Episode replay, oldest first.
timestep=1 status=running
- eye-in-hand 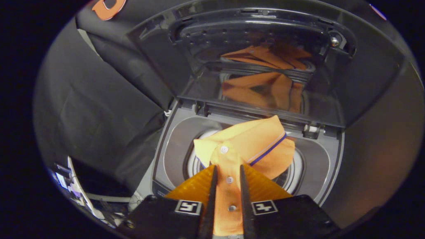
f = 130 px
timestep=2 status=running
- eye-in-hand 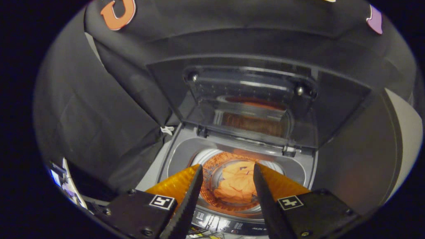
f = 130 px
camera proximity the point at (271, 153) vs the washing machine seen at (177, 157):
The point at (271, 153)
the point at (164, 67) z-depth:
19.5 cm
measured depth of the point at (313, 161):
22.2 cm
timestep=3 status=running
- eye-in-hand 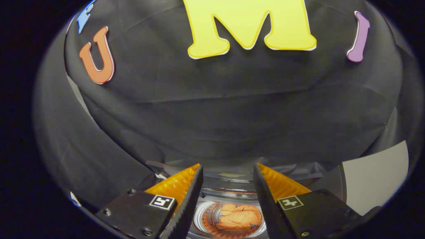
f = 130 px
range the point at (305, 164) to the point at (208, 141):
82.6 cm
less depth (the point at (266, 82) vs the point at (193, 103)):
The point at (266, 82)
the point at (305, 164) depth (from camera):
82.6 cm
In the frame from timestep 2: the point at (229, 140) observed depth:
32.2 cm
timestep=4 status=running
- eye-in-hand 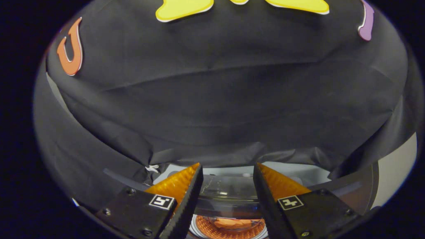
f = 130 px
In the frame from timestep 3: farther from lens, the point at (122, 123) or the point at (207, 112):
The point at (122, 123)
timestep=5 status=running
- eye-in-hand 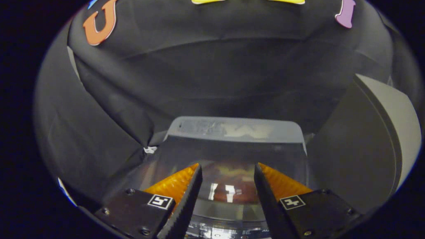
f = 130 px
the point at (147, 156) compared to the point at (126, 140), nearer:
The point at (126, 140)
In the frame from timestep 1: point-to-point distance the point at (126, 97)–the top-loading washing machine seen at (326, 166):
105.7 cm
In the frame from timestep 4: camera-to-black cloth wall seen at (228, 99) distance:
41.9 cm
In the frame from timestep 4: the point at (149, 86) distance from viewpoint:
37.9 cm
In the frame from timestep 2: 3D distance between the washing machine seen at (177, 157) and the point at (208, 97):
21.4 cm
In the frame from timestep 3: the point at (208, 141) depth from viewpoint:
70.9 cm
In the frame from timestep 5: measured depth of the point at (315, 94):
53.3 cm
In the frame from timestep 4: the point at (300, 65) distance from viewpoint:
27.4 cm
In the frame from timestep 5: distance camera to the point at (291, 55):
38.5 cm
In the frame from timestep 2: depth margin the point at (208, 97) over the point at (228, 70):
5.8 cm
